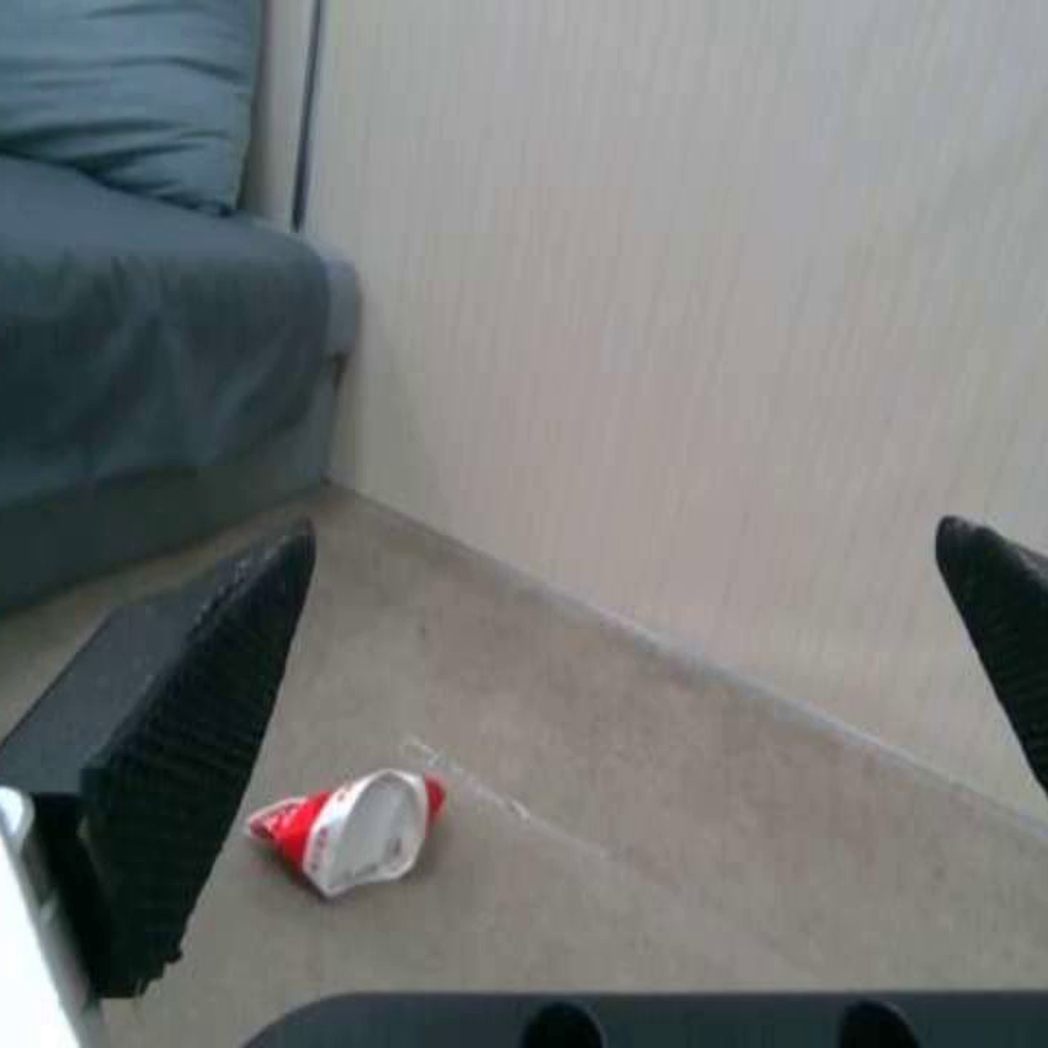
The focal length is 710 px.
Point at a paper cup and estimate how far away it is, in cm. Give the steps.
Location: (350, 828)
Endpoints: (280, 858), (443, 807)
Size in the image = √((443 - 280)² + (858 - 807)²) = 171 px
Real size ≈ 13.4 cm
Depth = focal length · real size / size in the image = 710 · 13.4 / 171 = 55.6 cm
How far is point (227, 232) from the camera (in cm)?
94.0
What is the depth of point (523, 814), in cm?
69.6
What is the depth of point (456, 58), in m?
1.004
